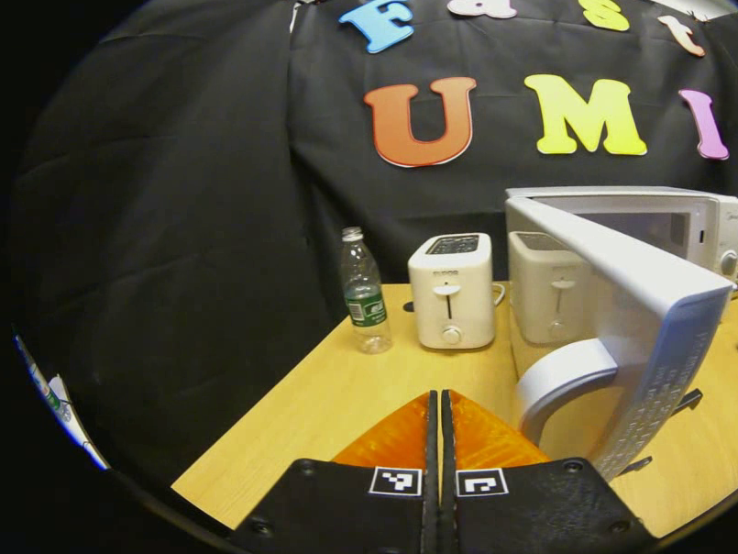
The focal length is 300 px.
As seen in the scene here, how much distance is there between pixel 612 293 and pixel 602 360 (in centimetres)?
3.3

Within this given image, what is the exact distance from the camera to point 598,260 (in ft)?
0.325

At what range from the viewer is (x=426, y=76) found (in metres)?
0.624

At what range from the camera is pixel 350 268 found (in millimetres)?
418

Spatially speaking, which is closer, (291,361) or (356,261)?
(356,261)

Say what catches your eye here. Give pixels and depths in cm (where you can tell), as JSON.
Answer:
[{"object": "curved white handle", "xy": [560, 375]}, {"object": "pale wooden counter", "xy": [323, 407], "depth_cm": 34.3}]

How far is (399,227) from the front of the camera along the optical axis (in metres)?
0.758

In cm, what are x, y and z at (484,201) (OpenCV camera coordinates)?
(28.5, -21.9, 67.4)

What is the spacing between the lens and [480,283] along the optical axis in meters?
0.371

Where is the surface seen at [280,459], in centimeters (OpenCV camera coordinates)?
(-11.5, 22.3, 25.7)

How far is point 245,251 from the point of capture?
0.700m

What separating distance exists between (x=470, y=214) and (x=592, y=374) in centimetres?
67.2

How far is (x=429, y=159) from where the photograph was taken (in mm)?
688

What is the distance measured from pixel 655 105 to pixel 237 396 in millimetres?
1538

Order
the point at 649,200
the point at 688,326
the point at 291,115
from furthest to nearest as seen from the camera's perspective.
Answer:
the point at 291,115
the point at 649,200
the point at 688,326

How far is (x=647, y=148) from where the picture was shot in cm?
44.8

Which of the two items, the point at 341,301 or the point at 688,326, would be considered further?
the point at 341,301

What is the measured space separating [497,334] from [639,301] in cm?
38.9
